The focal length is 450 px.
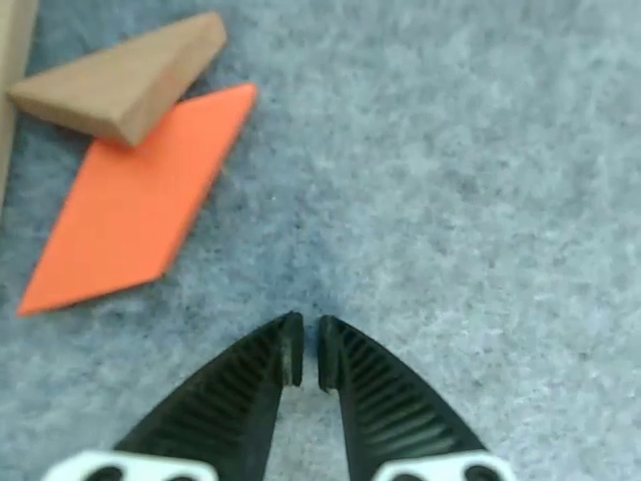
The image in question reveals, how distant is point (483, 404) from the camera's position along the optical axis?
0.124 metres

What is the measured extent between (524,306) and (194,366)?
0.286 ft

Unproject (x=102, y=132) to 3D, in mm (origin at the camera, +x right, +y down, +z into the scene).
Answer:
(-46, -22, 90)

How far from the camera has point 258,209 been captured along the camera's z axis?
11.0 cm

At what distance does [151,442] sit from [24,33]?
8.8 cm

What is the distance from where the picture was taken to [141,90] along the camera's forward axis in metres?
0.088

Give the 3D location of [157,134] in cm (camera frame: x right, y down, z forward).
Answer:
(-3.7, -2.3, 9.6)

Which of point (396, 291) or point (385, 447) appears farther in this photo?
point (396, 291)

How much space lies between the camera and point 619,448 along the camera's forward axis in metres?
0.127

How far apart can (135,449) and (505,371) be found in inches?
3.63

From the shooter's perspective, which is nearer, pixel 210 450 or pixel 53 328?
pixel 210 450

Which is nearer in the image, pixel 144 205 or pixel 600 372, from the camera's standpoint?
pixel 144 205

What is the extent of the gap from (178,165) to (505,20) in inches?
3.20

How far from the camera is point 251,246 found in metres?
0.111

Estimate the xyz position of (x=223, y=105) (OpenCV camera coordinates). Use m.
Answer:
(-0.023, -0.029, 0.096)

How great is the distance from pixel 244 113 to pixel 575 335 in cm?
10.2

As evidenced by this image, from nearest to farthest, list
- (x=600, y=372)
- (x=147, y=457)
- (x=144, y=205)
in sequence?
(x=147, y=457)
(x=144, y=205)
(x=600, y=372)

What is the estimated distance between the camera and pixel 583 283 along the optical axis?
0.119m

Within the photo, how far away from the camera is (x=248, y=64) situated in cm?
10.3

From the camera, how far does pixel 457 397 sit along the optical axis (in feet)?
0.405

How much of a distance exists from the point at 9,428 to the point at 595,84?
6.72 inches

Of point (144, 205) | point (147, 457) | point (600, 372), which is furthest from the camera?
point (600, 372)

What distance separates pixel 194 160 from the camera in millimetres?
98
